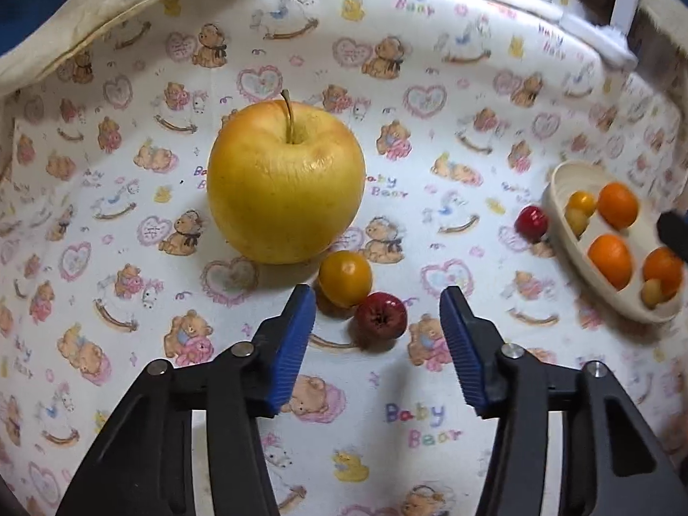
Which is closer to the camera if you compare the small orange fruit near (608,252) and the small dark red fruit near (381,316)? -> The small dark red fruit, I think.
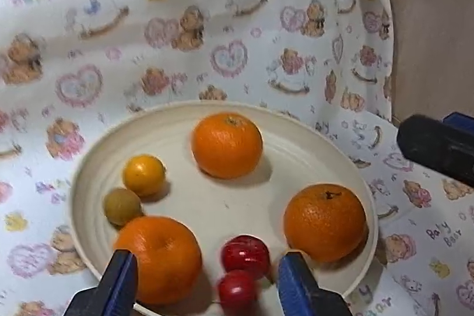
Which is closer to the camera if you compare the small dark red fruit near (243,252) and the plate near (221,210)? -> The small dark red fruit, I think.
